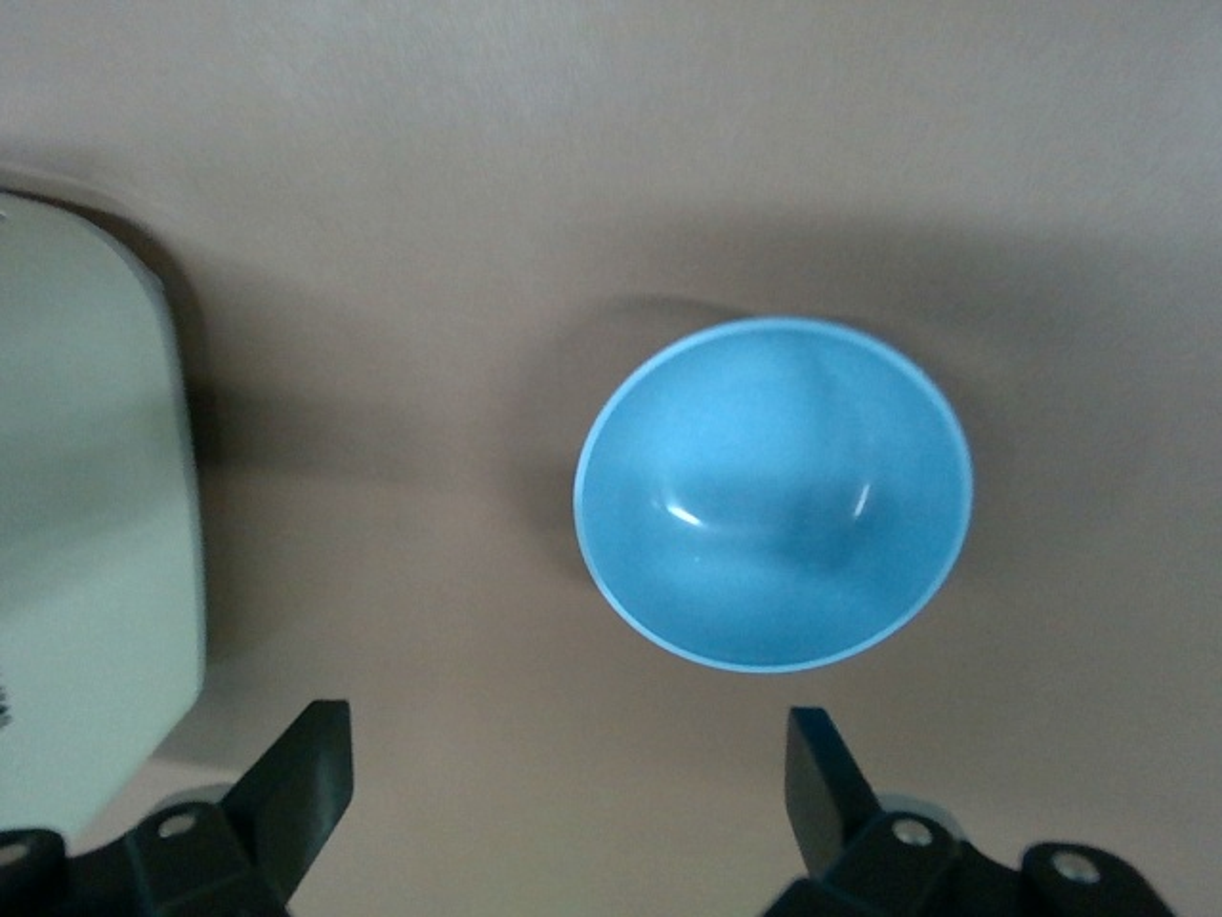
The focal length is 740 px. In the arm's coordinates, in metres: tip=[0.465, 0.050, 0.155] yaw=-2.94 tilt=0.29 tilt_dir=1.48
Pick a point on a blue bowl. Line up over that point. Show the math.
Blue bowl: at (774, 488)
Where the gripper would land: (618, 502)
Gap right in the picture ≈ 0.062 m
Gap up in the picture ≈ -0.005 m
Picture right, in the arm's axes = (cos(yaw), sin(yaw)) = (cos(-2.94), sin(-2.94)) = (-0.980, -0.200)
Picture up, in the arm's axes = (-sin(yaw), cos(yaw)) = (0.200, -0.980)
Move = gap right × picture right + gap up × picture up = 0.062 × (-0.980, -0.200) + (-0.005) × (0.200, -0.980) = (-0.062, -0.008) m
Target = tip + move = (0.465, 0.050) + (-0.062, -0.008) = (0.403, 0.042) m
Distance to move = √((-0.062)² + (-0.008)²) = 0.063 m
Lined up before the move (within 0.02 m)? 0.063 ≥ 0.02, so no
